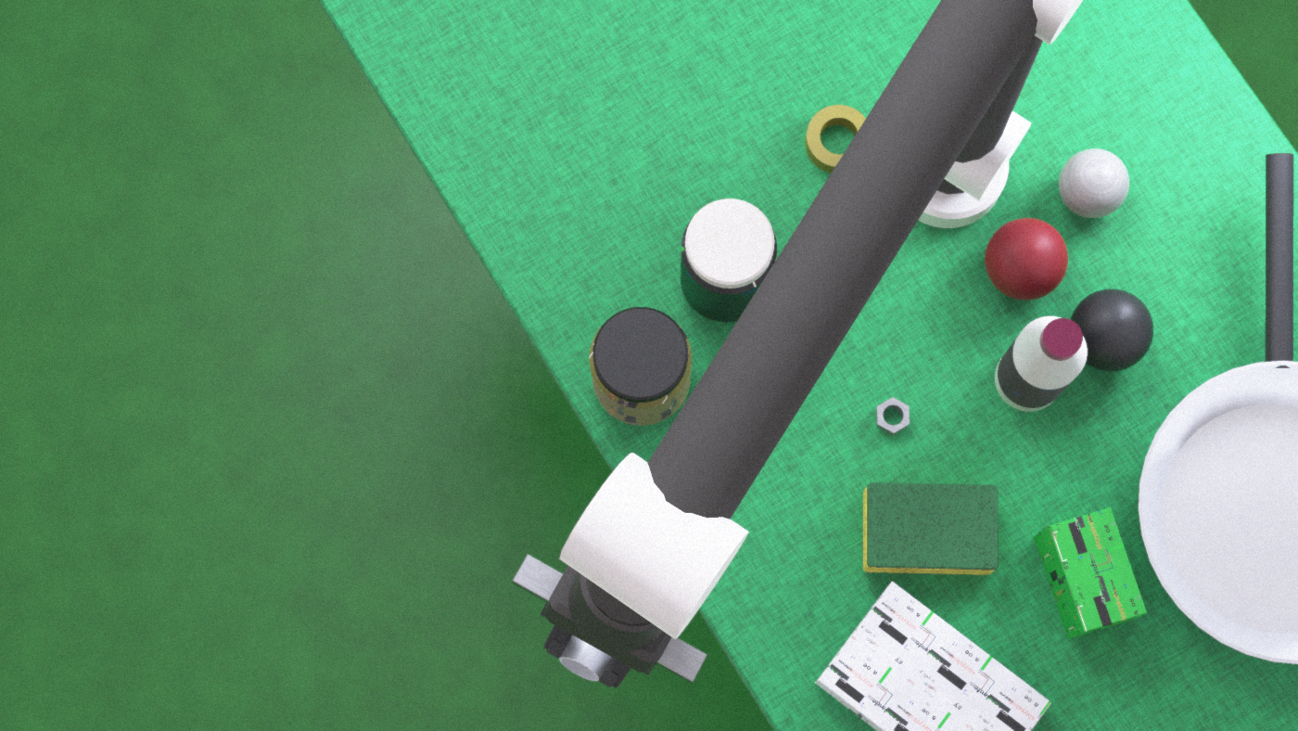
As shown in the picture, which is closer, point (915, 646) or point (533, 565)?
point (533, 565)

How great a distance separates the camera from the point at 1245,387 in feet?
5.535

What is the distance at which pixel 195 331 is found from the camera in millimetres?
2616

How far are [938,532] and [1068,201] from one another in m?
0.295

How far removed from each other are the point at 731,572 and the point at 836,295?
56.2 cm

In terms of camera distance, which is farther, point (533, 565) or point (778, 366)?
point (533, 565)

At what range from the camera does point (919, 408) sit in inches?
67.37

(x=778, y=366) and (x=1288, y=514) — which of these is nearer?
(x=778, y=366)

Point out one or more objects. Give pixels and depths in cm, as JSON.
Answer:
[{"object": "bottle", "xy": [1040, 363], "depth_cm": 159.1}]

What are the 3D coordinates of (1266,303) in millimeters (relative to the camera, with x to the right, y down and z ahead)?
(495, -49, 1683)

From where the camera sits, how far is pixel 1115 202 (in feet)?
5.588

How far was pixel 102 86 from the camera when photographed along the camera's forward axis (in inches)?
105.69

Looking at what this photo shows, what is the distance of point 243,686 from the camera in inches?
99.39

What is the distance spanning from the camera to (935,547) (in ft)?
5.404

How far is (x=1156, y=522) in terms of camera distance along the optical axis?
167.5 centimetres

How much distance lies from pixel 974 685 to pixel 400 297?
1.192 metres

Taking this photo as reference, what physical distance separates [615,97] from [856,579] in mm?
450

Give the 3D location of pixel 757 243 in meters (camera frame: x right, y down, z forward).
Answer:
(0.083, -0.094, 1.617)
